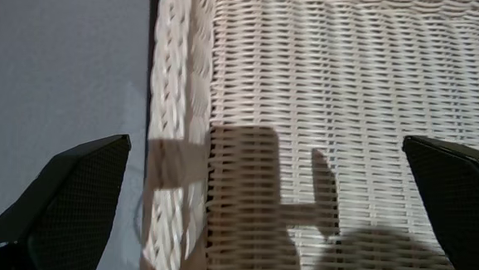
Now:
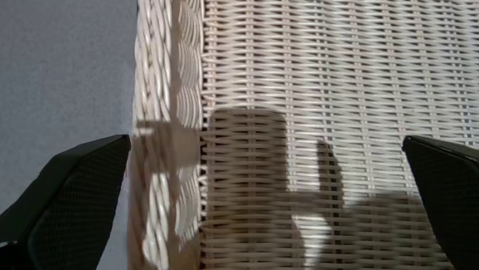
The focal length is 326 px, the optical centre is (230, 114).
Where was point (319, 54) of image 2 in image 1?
[322, 83]
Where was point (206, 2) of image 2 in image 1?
[216, 32]
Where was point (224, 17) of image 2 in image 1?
[233, 47]
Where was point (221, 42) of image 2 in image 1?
[230, 71]
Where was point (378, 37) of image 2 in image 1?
[379, 69]
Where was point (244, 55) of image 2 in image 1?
[252, 84]
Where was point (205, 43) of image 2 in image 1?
[214, 72]
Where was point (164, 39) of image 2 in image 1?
[180, 72]
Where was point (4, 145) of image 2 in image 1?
[5, 162]
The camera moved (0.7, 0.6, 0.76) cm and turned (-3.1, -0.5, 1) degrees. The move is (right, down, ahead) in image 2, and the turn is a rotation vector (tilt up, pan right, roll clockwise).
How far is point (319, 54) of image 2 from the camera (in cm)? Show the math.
In image 1: (322, 83)
Lens distortion: small
Without the rotation = (322, 83) rotated by (3.1, 0.5, -1) degrees = (325, 63)
Disparity in y = 63 - 54 = 9 px, too small to triangulate
Estimated depth: about 21.9 cm
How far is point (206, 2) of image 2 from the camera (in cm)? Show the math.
In image 1: (216, 32)
Lens distortion: small
Without the rotation = (216, 32) rotated by (3.1, 0.5, -1) degrees = (217, 13)
Disparity in x = 217 - 206 = 11 px
Pixels from centre = 217 - 230 = -13 px
Depth = (focal length * move right - pixels from centre * move ahead) / disparity = (326 * 0.7 - (-13) * 0.76) / 11 = (228.2 - (-9.88)) / 11 = 238.08 / 11 = 21.6 cm
